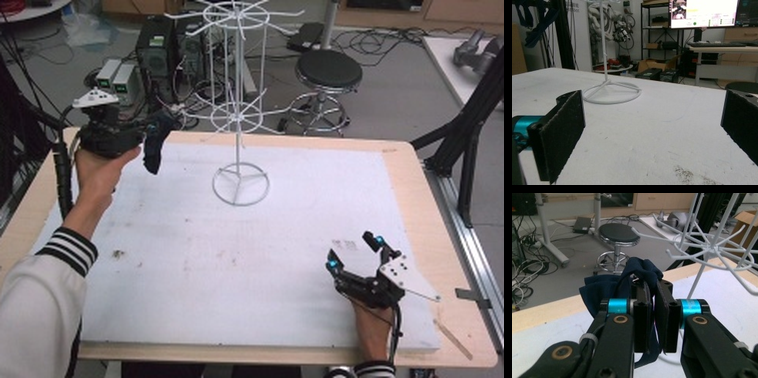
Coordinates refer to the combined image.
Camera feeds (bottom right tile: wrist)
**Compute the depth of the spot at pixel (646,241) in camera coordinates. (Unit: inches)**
Somewhere near 86.6 inches.

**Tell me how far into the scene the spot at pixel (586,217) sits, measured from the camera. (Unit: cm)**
Maybe 234.1 centimetres.

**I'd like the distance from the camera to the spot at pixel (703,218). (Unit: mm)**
It's roughly 1385 millimetres from the lens.

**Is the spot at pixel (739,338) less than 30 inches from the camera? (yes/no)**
yes

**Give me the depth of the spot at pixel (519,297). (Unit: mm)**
The spot at pixel (519,297) sits about 1154 millimetres away.

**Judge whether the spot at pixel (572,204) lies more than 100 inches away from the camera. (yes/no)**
no

